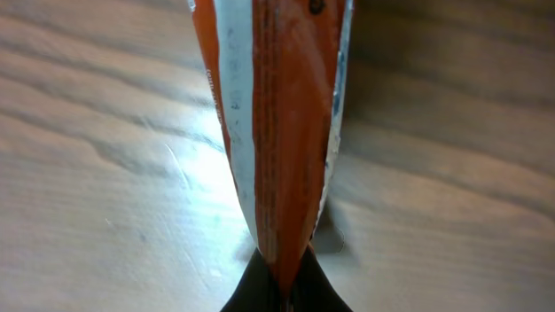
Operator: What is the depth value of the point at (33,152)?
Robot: 0.111 m
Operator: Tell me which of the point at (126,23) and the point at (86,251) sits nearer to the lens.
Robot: the point at (126,23)
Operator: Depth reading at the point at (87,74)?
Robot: 0.094 m
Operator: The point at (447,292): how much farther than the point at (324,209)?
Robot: 0.020 m
